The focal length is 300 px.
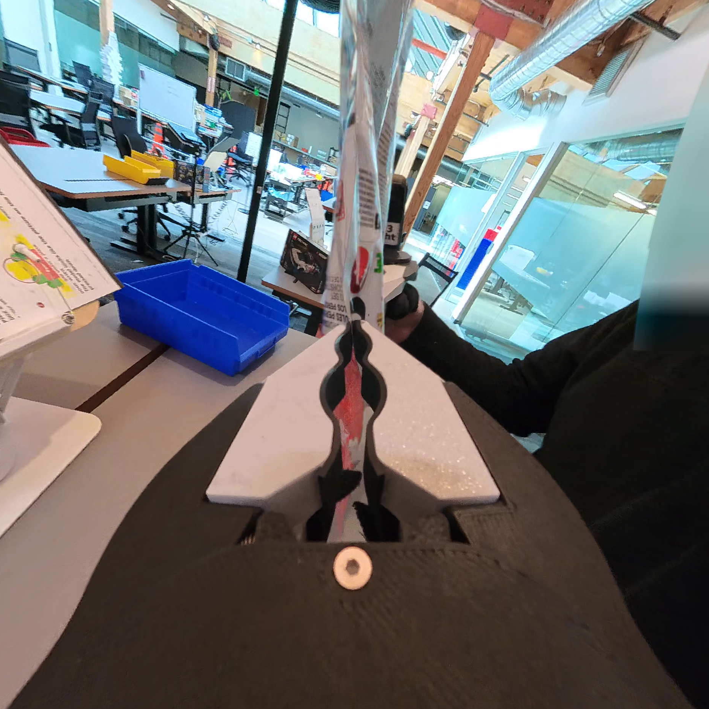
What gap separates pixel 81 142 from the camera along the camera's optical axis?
13.082 feet

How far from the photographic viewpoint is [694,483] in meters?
0.239

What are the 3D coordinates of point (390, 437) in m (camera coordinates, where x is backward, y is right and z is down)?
(-0.077, 0.009, 0.021)

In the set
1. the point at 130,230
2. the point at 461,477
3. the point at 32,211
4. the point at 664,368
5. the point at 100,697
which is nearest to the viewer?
the point at 100,697

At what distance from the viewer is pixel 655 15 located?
2498 millimetres

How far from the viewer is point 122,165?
2208 mm

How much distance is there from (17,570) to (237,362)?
36.1cm

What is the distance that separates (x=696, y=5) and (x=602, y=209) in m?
1.422

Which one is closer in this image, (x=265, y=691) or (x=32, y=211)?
(x=265, y=691)

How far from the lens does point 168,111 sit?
4.910m

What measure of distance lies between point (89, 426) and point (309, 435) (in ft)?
1.669

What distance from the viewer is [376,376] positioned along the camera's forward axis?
99 mm

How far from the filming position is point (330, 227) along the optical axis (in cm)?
390.9

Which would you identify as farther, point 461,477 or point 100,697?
point 461,477

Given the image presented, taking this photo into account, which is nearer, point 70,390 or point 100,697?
point 100,697

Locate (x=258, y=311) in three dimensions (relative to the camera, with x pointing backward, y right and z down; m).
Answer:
(-0.754, -0.236, -0.107)

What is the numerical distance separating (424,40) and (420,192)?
3.210m

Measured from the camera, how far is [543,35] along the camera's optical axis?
7.898 ft

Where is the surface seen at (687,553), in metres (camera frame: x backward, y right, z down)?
(-0.226, 0.249, 0.149)

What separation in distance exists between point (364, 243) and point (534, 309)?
366.0 centimetres

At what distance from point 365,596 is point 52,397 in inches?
23.60

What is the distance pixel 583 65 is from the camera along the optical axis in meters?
3.101

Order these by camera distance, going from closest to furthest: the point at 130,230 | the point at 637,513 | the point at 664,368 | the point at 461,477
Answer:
the point at 461,477
the point at 637,513
the point at 664,368
the point at 130,230
